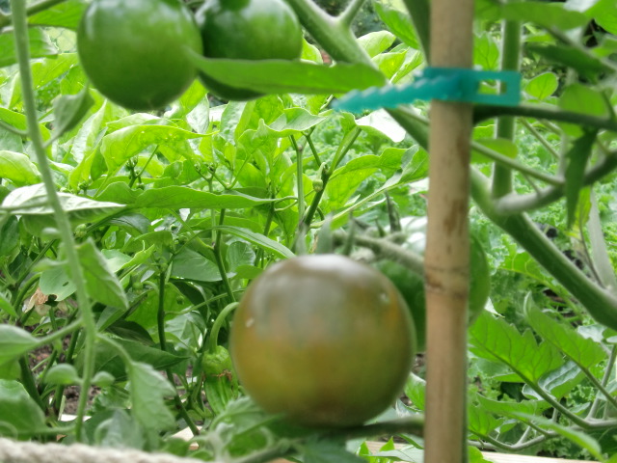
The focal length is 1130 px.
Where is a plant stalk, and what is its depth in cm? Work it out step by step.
Pixel: (506, 120)
Edge pixels: (498, 197), (514, 0)
Size in the image = sqrt((514 - 498)^2 + (197 - 0)^2) = 198 px
Physical size: about 6.7 cm
Depth = focal length * physical size / size in the image = 1130 * 6.7 / 198 = 38.2 cm
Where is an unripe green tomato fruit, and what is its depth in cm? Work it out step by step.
Pixel: (322, 341)
Edge pixels: (233, 322), (411, 361)
Size in the image = sqrt((411 - 233)^2 + (361 - 322)^2) = 182 px
Physical size: about 5.4 cm
Depth = focal length * physical size / size in the image = 1130 * 5.4 / 182 = 33.5 cm
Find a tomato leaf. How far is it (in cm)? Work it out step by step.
Pixel: (289, 76)
Edge pixels: (195, 65), (384, 80)
Size in the image = sqrt((384 - 195)^2 + (80 - 65)^2) = 190 px
Physical size: about 5.5 cm
Depth = focal length * physical size / size in the image = 1130 * 5.5 / 190 = 32.7 cm
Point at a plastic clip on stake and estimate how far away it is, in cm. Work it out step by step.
Pixel: (437, 89)
Edge pixels: (333, 102), (520, 81)
Size in the image = sqrt((520 - 333)^2 + (102 - 81)^2) = 188 px
Physical size: about 5.5 cm
Depth = focal length * physical size / size in the image = 1130 * 5.5 / 188 = 33.1 cm
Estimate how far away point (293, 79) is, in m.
0.331
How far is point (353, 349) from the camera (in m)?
0.331
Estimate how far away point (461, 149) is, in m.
0.335
